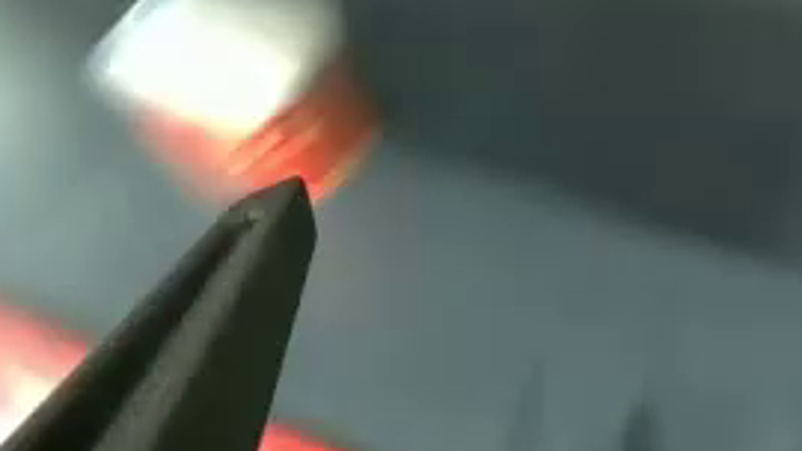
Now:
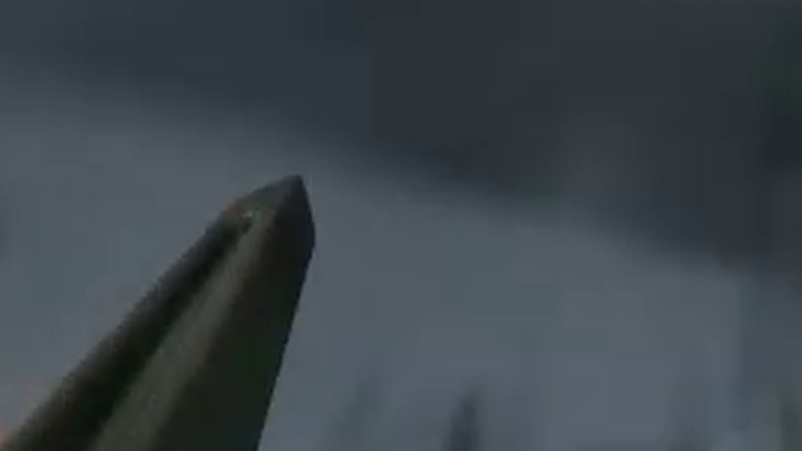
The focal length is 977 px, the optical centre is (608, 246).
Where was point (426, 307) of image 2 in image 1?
[664, 338]
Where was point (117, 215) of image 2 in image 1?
[412, 243]
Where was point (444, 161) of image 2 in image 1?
[683, 203]
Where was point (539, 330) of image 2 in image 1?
[763, 366]
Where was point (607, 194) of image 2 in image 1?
out of view
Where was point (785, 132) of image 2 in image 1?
out of view
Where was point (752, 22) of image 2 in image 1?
out of view
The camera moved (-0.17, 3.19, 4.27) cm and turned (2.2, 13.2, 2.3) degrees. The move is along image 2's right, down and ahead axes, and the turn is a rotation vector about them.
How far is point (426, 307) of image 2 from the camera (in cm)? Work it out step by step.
Match in image 1: (664, 338)
Lens distortion: small
Without the rotation = (664, 338) rotated by (-2.2, -13.2, -2.3) degrees = (441, 380)
Parallax in y = 380 - 307 = 73 px
Pixels from centre = 380 - 246 = 134 px
Depth = (focal length × move down - pixels from centre × move ahead) / parallax = (977 × 3.19 - 134 × 4.27) / 73 = (3116.63 - 572.18) / 73 = 2544.45 / 73 = 34.9 cm
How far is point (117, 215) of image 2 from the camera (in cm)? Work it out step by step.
Match in image 1: (412, 243)
Lens distortion: small
Without the rotation = (412, 243) rotated by (-2.2, -13.2, -2.3) degrees = (162, 295)
Parallax in y = 295 - 215 = 80 px
Pixels from centre = 295 - 246 = 49 px
Depth = (focal length × move down - pixels from centre × move ahead) / parallax = (977 × 3.19 - 49 × 4.27) / 80 = (3116.63 - 209.23) / 80 = 2907.4 / 80 = 36.3 cm
